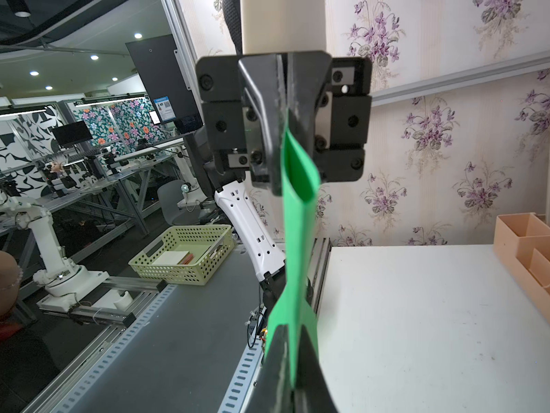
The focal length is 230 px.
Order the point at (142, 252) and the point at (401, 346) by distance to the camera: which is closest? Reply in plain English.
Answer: Out of the point at (142, 252) and the point at (401, 346), closest to the camera is the point at (401, 346).
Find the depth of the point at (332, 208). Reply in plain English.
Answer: By my estimate, the point at (332, 208) is 73.2 cm from the camera.
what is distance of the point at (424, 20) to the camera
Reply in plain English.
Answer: Looking through the camera, the point at (424, 20) is about 47.0 cm away.
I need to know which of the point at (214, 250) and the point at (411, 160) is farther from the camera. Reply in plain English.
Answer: Between the point at (411, 160) and the point at (214, 250), the one that lies farther from the camera is the point at (214, 250).
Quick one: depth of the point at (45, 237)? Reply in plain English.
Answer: The camera is separated from the point at (45, 237) by 80.4 cm.
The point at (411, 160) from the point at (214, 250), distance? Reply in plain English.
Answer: The direct distance between the point at (411, 160) and the point at (214, 250) works out to 62.2 cm.
